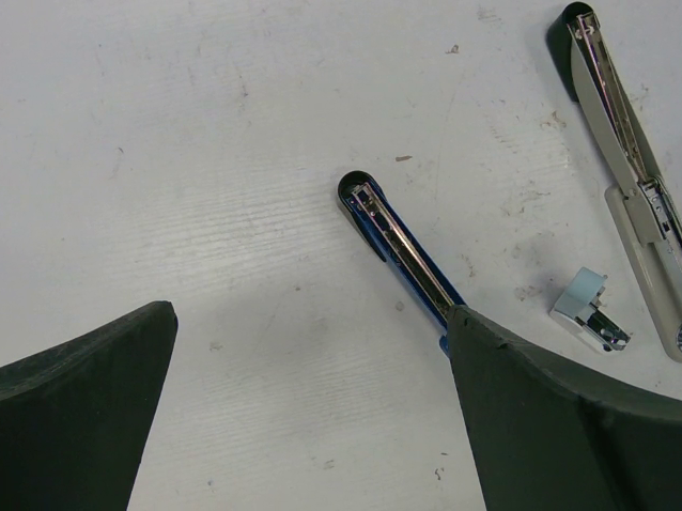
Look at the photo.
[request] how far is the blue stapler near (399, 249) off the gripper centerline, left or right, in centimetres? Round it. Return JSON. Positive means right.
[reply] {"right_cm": 5}
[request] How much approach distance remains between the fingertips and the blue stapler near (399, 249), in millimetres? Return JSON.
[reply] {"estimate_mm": 126}
